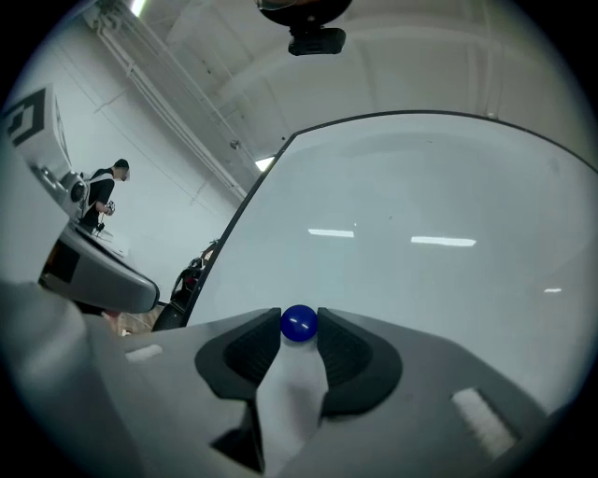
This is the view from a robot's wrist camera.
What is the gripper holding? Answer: A small round blue object
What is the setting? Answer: It is an indoor space with white walls, exposed pipes along the ceiling and a large glossy white board.
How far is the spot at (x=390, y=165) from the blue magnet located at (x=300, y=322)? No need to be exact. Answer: About 24 centimetres.
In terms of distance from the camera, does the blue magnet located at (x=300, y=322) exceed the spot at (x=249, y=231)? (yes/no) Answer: No.
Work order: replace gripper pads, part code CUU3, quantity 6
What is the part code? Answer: CUU3
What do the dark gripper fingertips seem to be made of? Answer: They seem to be made of black rubber or plastic.
